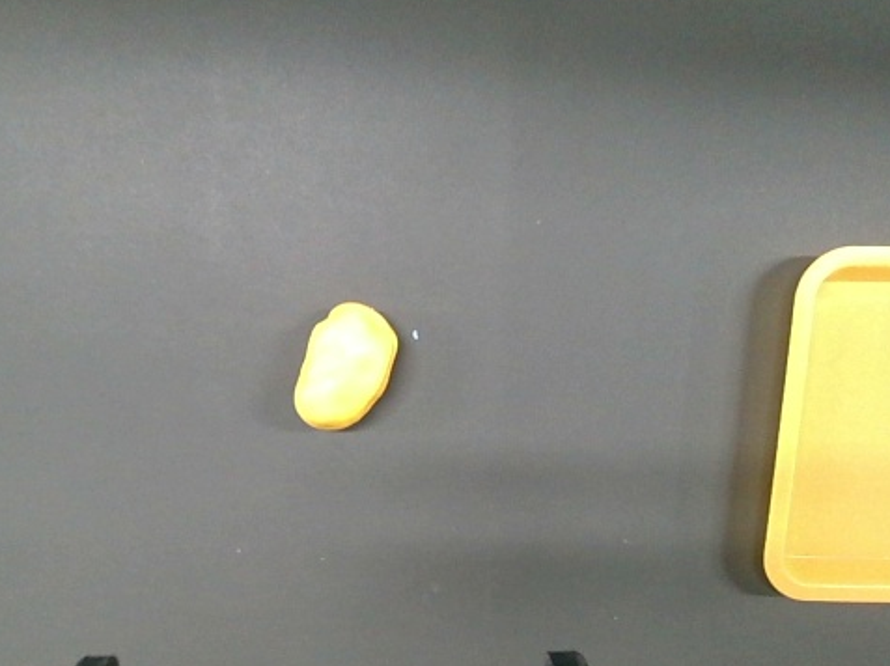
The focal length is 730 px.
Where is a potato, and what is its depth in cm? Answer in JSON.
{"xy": [347, 364], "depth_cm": 50.0}
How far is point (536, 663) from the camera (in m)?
0.590
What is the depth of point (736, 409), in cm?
54.8
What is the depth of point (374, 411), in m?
0.556
